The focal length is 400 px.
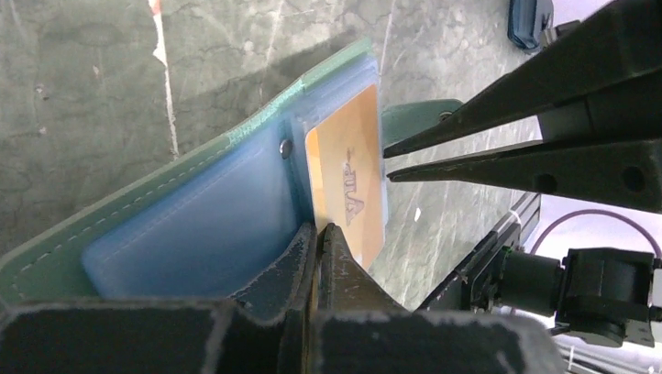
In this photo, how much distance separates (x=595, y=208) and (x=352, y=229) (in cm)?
62.4

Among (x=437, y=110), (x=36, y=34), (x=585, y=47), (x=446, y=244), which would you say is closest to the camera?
(x=36, y=34)

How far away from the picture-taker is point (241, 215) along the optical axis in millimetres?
114

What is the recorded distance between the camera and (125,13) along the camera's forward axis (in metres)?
0.10

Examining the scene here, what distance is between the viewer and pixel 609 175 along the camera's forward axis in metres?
0.12

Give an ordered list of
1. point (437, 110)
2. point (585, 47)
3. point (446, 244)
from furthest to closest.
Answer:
1. point (446, 244)
2. point (437, 110)
3. point (585, 47)

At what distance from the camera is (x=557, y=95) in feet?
0.42

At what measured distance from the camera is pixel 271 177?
0.12 m

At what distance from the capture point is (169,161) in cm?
12.0

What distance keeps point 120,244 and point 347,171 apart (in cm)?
8.2

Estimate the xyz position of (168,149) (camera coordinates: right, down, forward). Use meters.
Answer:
(-0.049, -0.011, 0.120)

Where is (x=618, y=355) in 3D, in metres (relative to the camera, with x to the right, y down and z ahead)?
(0.478, 0.280, 0.641)

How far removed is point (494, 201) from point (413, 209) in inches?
8.25

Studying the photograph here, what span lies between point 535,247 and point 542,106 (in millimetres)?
602

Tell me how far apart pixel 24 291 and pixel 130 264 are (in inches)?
0.89

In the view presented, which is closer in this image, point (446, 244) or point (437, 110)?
point (437, 110)

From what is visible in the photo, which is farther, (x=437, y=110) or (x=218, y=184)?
(x=437, y=110)

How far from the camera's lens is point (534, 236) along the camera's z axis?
656 mm

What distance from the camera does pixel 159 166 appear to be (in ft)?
0.39

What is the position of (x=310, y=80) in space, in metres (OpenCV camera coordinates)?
(-0.008, -0.041, 0.153)

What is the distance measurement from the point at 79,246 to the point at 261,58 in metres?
0.09

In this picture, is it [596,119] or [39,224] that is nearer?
[39,224]

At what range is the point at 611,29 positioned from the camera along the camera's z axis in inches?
4.18
